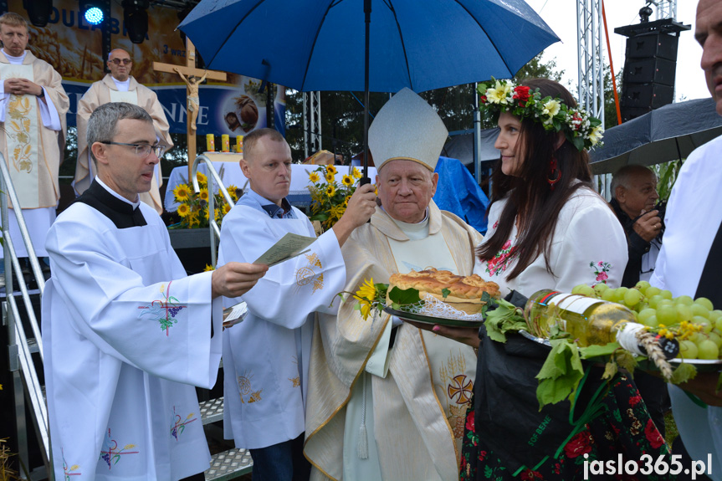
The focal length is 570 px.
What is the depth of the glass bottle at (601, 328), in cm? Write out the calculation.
Opposite edges: (524, 312), (676, 340)
Real size ≈ 35.6 cm
Size in pixels = √((676 - 524)² + (340 - 312)²) = 155 px
Depth = focal length · real size / size in pixels = 570 · 35.6 / 155 = 130.9 cm
